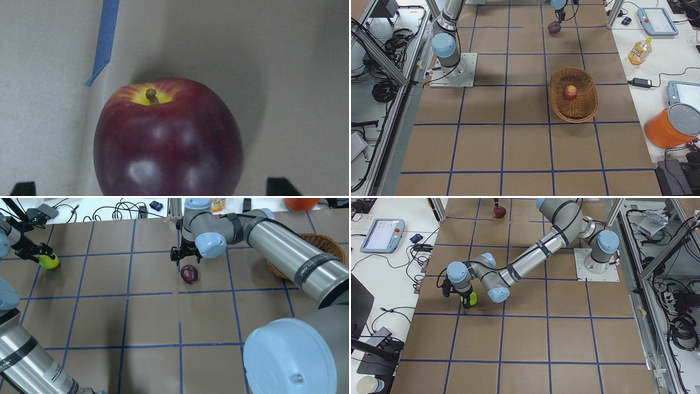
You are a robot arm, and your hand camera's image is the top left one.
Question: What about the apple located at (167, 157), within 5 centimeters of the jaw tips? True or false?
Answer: true

